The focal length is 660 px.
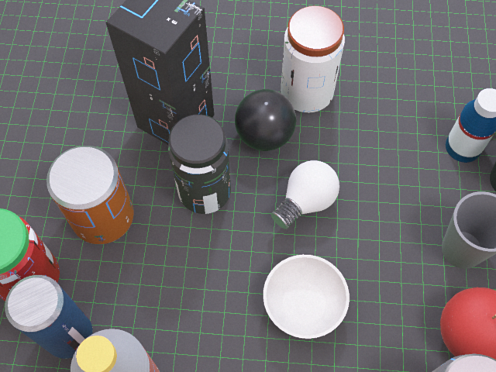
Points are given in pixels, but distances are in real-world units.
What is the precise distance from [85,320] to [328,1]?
21.23 inches

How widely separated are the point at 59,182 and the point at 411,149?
423mm

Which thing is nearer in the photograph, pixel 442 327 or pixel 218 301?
pixel 442 327

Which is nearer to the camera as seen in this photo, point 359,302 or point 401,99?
point 359,302

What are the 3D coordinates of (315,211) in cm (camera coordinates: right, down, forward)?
(7.9, 3.1, 78.3)

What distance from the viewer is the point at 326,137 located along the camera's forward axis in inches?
32.52

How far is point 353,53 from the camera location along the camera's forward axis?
881mm

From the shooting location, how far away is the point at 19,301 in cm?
60.0

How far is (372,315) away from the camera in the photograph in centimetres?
72.9

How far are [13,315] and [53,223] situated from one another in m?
0.198

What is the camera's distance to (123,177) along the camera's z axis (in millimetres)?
803

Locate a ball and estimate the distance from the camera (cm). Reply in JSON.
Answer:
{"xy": [265, 119], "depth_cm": 75.7}

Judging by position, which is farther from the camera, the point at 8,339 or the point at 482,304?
the point at 8,339

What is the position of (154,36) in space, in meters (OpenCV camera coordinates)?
(-0.091, -0.146, 0.641)

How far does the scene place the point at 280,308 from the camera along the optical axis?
2.382ft

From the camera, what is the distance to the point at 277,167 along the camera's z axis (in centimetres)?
80.8

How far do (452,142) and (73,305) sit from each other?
47.5cm

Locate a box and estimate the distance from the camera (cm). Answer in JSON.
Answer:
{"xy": [163, 61], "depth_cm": 64.7}

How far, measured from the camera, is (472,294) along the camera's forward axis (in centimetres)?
67.3
